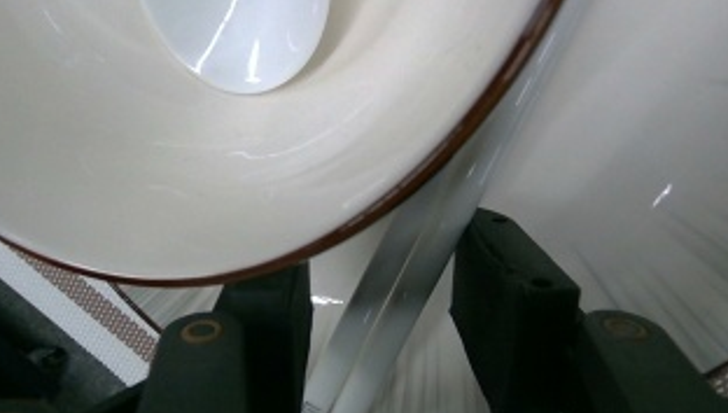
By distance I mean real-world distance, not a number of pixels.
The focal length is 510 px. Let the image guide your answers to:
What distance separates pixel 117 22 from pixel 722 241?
5.33 inches

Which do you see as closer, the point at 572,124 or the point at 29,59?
the point at 29,59

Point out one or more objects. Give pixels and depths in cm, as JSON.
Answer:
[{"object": "chopsticks", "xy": [400, 285], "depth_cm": 9.4}]

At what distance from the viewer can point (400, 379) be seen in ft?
0.426

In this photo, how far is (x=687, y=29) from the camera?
10.6 cm

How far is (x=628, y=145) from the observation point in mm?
115

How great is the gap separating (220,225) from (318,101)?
0.039m

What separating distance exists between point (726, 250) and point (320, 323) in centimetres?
9.5

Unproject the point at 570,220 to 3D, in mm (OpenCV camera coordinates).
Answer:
(49, 3, 123)

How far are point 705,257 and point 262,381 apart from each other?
9.2 cm

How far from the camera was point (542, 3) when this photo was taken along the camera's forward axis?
48 millimetres

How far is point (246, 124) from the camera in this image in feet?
0.363

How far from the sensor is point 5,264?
0.181 metres

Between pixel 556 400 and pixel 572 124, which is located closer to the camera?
pixel 556 400

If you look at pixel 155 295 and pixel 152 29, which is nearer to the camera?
pixel 152 29

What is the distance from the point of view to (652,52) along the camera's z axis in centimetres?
10.9

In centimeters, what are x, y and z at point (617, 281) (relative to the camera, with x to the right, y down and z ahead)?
(5.8, 1.7, 11.7)

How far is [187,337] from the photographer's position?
6.8 cm
